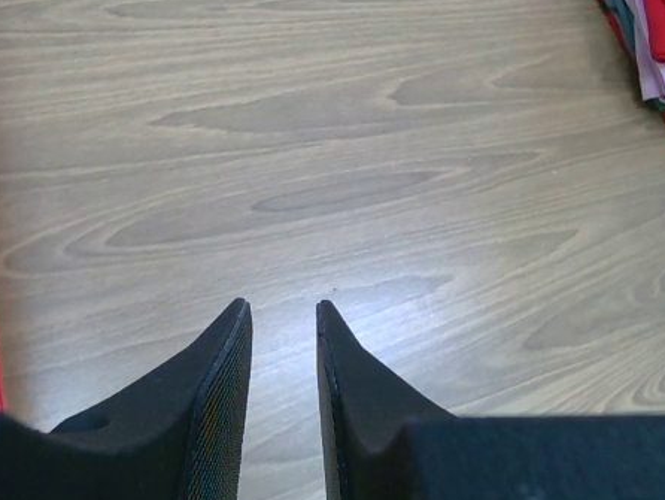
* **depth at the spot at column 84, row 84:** 14.7 inches
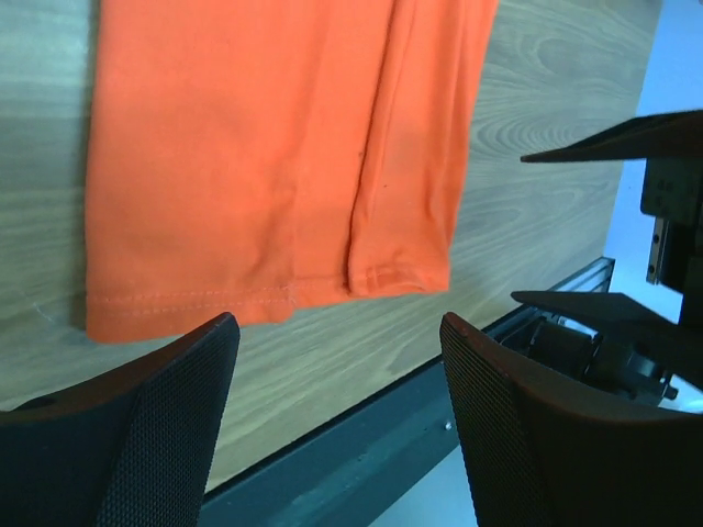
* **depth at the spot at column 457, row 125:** 11.4 inches
